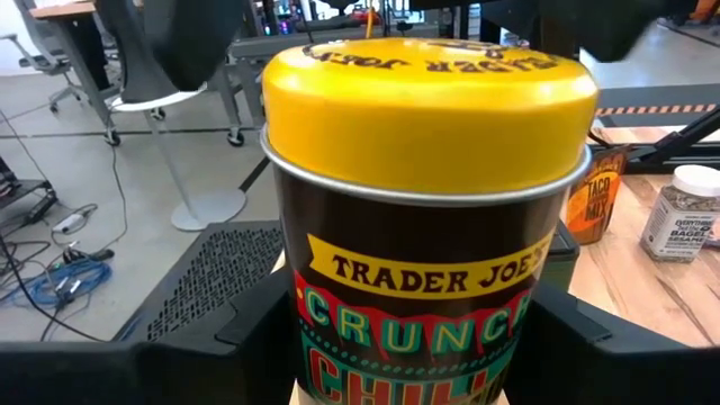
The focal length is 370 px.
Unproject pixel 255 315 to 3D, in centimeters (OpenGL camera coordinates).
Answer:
(-2.0, -2.0, -6.7)

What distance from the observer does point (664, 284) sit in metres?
0.41

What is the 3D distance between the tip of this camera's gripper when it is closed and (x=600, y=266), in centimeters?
43.2

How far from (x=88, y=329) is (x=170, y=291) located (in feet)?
3.51

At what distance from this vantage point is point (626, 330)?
2.43 inches

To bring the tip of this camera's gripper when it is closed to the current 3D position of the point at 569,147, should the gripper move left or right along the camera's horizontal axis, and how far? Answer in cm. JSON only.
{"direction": "right", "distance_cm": 1.6}

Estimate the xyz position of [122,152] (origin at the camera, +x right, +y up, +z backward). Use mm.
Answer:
(-1949, 435, -2922)

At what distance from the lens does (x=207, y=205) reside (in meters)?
2.04

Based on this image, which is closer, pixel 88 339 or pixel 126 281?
pixel 88 339

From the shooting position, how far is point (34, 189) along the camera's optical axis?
225.2 cm

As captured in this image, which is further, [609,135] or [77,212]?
[77,212]

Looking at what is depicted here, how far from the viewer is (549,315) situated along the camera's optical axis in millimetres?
69

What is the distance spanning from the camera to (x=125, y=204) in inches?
87.69

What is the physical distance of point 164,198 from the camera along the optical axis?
2228mm

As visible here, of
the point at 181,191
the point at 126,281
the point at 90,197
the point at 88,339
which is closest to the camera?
the point at 88,339

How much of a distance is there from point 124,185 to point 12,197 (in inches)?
22.15

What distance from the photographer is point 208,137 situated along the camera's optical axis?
9.665 ft

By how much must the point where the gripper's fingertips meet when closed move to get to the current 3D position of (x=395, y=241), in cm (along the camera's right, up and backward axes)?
(-0.6, 1.4, 6.1)

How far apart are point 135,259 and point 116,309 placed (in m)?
0.34

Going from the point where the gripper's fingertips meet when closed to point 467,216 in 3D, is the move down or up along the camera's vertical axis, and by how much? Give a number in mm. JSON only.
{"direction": "up", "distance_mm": 18}

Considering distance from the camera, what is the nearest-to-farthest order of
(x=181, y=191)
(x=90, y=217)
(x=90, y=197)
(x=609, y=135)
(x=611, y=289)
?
(x=611, y=289) → (x=609, y=135) → (x=181, y=191) → (x=90, y=217) → (x=90, y=197)

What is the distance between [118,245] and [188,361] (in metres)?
2.22

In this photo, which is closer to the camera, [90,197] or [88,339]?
[88,339]

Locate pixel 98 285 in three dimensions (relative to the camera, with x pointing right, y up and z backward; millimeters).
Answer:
(-1196, -357, -1630)

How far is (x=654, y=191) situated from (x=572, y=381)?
63.5cm

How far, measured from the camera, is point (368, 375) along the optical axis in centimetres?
6.1

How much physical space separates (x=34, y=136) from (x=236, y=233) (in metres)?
3.76
